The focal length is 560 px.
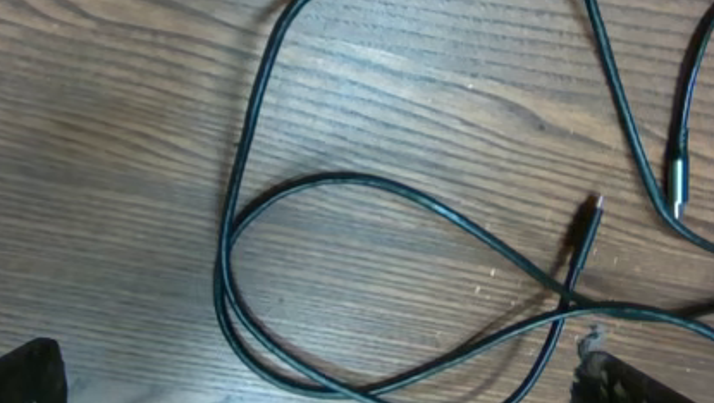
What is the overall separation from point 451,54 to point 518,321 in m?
0.132

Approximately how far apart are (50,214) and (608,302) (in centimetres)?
25.9

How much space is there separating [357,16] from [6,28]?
0.449 ft

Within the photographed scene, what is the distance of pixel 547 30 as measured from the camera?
0.251m

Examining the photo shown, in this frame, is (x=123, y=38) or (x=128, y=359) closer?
(x=123, y=38)

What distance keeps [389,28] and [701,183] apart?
17.7 centimetres

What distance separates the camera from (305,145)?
0.237m

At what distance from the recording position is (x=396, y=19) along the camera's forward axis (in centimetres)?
23.4

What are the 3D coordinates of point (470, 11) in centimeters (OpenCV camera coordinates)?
(4.9, -8.2, 24.1)

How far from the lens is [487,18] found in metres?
0.243

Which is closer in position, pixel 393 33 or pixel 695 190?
pixel 393 33

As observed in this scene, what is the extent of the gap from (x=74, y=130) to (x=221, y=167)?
0.059 m

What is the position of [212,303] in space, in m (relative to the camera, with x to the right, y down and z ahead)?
(-0.063, 0.044, 0.242)

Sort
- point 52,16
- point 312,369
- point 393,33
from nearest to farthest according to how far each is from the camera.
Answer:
point 52,16, point 393,33, point 312,369

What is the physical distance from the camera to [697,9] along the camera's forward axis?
0.870 feet

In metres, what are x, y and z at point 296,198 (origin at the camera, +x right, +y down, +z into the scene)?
(-0.026, -0.001, 0.241)

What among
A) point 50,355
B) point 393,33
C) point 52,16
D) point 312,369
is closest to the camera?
point 50,355

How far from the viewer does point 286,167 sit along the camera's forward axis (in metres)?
0.237

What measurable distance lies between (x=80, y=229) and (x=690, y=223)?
0.288 meters

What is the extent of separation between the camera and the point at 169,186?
0.227 metres

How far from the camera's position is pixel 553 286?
0.273 meters

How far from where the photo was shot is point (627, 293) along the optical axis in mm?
288

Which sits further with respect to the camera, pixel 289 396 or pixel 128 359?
pixel 289 396
